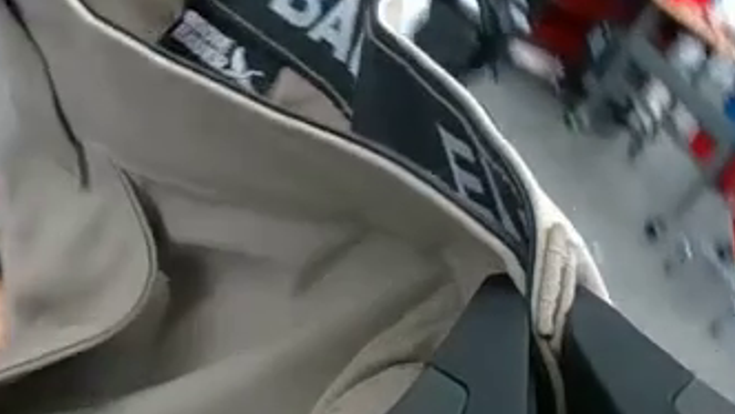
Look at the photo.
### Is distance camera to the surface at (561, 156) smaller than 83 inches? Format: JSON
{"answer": false}

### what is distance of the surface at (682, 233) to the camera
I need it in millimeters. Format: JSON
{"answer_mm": 3630}

